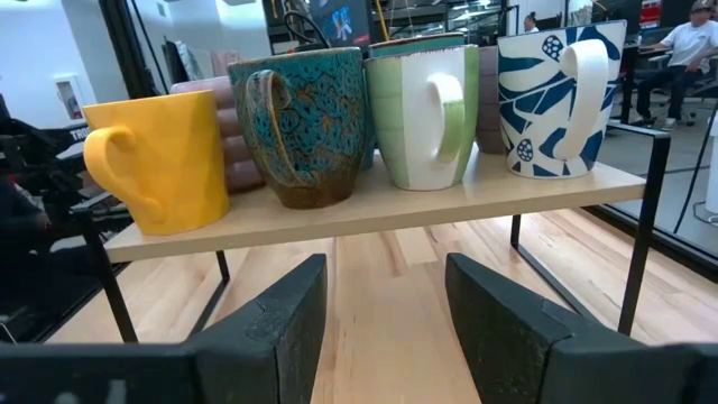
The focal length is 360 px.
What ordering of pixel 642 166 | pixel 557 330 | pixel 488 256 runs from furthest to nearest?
pixel 642 166, pixel 488 256, pixel 557 330

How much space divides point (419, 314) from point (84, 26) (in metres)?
4.625

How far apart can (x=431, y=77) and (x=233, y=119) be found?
166 mm

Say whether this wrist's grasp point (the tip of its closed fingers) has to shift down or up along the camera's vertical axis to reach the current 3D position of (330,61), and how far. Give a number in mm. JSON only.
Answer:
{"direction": "up", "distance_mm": 115}

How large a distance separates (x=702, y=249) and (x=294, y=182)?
17.68 inches

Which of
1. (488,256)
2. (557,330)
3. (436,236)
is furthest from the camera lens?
(436,236)

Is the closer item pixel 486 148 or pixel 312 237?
pixel 312 237

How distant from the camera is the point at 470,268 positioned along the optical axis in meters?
0.091

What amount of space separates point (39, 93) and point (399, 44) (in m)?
4.506

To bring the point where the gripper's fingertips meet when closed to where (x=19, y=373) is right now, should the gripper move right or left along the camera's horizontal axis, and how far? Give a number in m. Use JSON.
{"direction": "left", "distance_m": 0.042}

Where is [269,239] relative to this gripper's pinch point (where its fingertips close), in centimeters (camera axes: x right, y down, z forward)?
(-7.3, 0.8, 15.4)

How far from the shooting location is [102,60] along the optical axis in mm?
3683

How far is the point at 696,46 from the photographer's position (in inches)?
132.35

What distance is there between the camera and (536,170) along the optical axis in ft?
0.938

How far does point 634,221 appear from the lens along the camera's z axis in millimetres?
471

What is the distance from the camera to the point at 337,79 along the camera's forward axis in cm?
25.0

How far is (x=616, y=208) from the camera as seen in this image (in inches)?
20.24

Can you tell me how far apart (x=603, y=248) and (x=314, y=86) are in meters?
0.426

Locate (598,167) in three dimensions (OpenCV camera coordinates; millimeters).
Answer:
(199, -29, 294)

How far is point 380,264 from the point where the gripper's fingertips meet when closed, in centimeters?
38.6

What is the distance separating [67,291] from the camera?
0.518 m

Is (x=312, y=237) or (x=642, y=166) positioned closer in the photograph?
(x=312, y=237)

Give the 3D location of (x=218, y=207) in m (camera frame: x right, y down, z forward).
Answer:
(-0.111, 0.003, 0.293)

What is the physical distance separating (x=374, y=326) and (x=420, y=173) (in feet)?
0.567

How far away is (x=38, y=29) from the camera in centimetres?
338.8

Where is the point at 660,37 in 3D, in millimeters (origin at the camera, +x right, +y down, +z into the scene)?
(3236, -1760, 3802)
